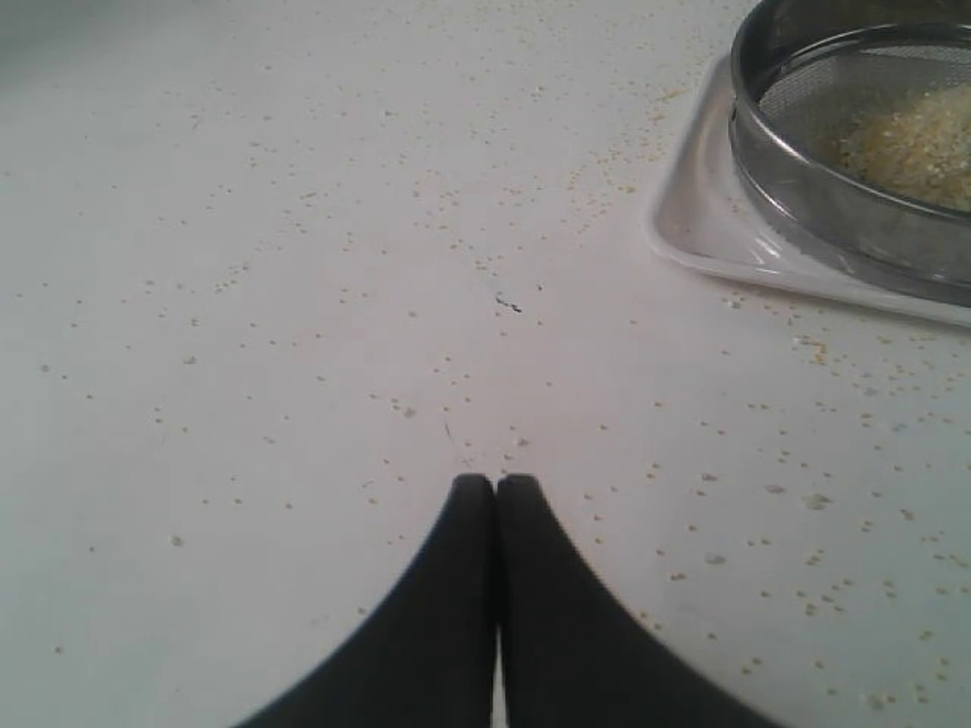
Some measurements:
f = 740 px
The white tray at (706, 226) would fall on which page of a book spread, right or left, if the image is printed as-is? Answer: Right
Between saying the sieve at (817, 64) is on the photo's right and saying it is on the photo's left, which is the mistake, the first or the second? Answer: The second
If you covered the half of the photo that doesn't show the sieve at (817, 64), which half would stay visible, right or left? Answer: Right
